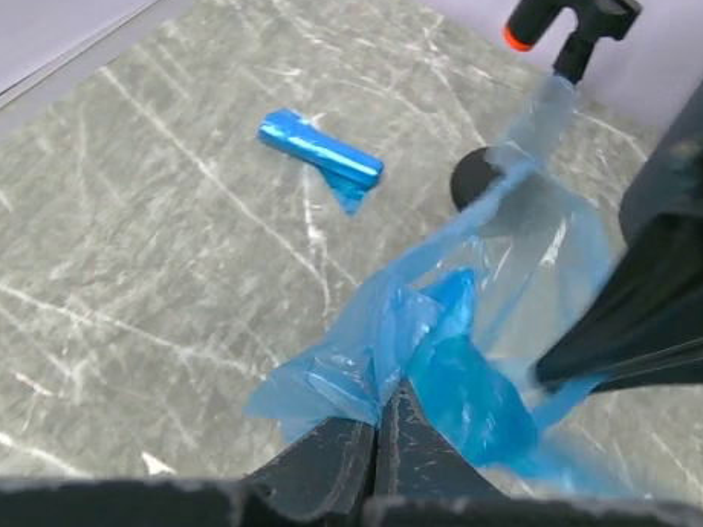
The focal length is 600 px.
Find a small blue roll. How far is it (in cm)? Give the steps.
Pixel: (353, 171)
Opposite edges: (274, 111), (368, 190)
Size in pixels = √((368 - 274)² + (190 - 111)²) = 123 px
Real size ≈ 11.6 cm
Depth = focal length · real size / size in pixels = 600 · 11.6 / 123 = 56.6 cm
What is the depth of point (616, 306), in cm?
21.4
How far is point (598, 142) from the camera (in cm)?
68.3
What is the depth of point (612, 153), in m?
0.678
